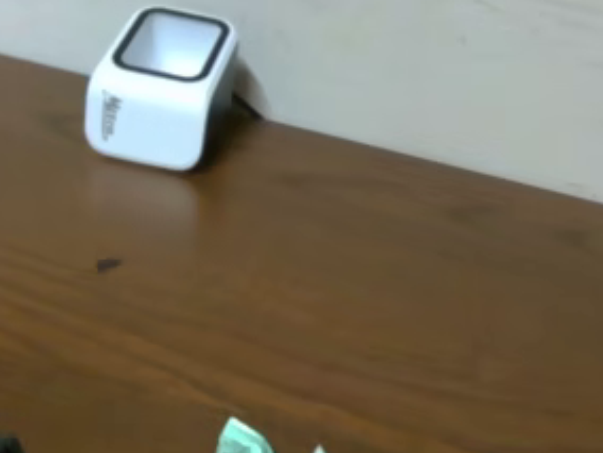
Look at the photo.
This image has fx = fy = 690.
**Question:** How far do you reckon the point at x=266, y=424 is from the point at x=345, y=24, in centimeters? Digits only.
**Answer:** 36.4

**Question:** Checking: how far is the point at x=340, y=179 from the point at x=130, y=305, in centimeters? Digits only.
**Answer:** 22.5

**Question:** From the viewpoint of this shot, is the point at x=240, y=211 under 100 cm away? (yes/no)
**Answer:** Yes.

**Question:** If I'm looking through this camera, how far away is the point at x=234, y=347, in centimeters? Digits only.
**Answer:** 36.5

**Question:** The point at x=134, y=260 vs the point at x=345, y=24: is the first one nearer the camera? (yes/no)
**Answer:** Yes.

**Question:** Say the depth of the point at x=266, y=424. (Unit: centimeters) Digits only.
**Answer:** 32.3

